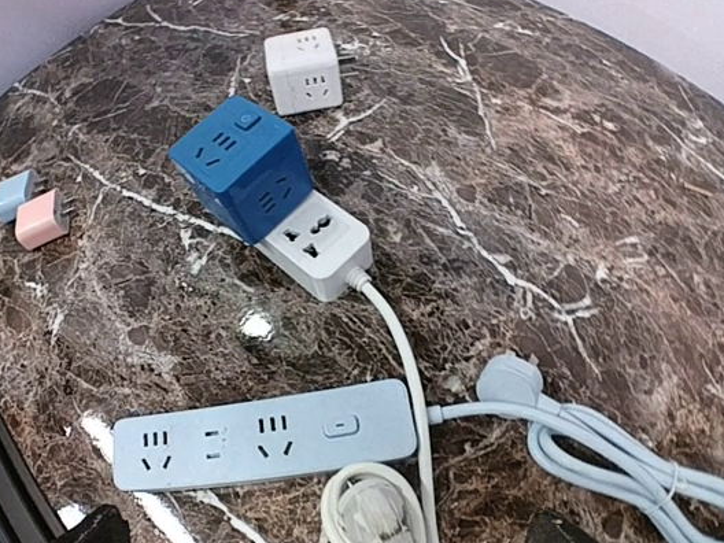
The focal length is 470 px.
Which way, right or left, should the robot turn its wrist to bring the blue cube socket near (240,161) to the middle of the picture?
A: right
B: left
B
Sorting the image centre and the blue cube socket by x descending, which comes first, the centre or the object?
A: the object
B: the centre
B
